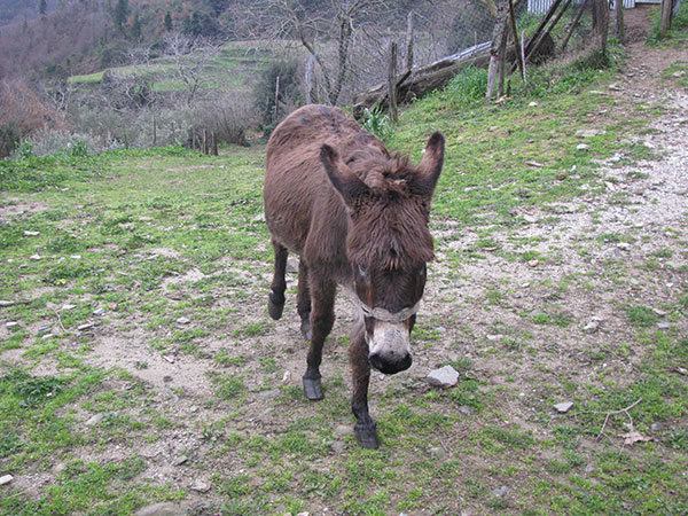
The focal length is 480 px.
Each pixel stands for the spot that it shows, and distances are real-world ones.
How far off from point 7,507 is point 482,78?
11.2 meters

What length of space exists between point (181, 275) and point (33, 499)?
10.3 feet

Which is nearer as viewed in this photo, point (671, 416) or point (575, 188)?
point (671, 416)

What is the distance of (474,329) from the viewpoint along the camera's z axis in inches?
162

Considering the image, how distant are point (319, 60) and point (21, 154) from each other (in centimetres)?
1042

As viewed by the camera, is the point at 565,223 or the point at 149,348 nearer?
the point at 149,348

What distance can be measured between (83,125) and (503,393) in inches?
1086

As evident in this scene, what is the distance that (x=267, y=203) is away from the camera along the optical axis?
159 inches

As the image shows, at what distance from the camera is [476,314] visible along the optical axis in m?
4.30

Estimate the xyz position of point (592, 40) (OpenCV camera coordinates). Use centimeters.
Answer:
(515, -451, 998)

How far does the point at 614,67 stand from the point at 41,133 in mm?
20275

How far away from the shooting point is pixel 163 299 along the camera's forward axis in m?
4.89

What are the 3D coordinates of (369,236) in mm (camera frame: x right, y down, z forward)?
(128, -105, 2379)

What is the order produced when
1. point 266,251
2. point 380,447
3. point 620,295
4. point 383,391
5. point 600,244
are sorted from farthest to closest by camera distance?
point 266,251
point 600,244
point 620,295
point 383,391
point 380,447

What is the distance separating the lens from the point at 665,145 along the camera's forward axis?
6727 millimetres

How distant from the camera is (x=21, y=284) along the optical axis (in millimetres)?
5125

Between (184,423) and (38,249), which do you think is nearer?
(184,423)

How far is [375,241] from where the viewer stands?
7.69ft

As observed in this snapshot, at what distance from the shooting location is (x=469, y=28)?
14.3 meters

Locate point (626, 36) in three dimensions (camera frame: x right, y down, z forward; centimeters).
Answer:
(629, -493, 1070)

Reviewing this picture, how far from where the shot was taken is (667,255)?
4684 mm

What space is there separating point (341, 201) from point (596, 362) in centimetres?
228

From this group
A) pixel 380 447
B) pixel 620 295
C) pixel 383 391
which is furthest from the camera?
pixel 620 295
